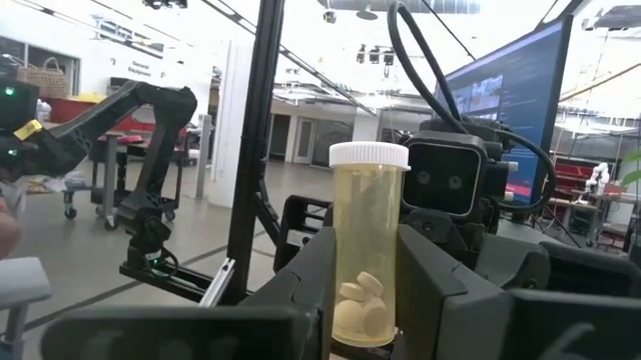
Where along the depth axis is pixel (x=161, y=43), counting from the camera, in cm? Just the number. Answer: 471.4
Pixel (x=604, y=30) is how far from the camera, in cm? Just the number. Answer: 383.1
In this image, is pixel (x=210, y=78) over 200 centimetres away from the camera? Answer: Yes
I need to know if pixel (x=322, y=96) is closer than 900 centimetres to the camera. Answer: Yes
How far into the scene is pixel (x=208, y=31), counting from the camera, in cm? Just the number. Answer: 461.3
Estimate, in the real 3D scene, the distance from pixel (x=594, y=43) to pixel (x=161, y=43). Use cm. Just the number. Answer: 571.7
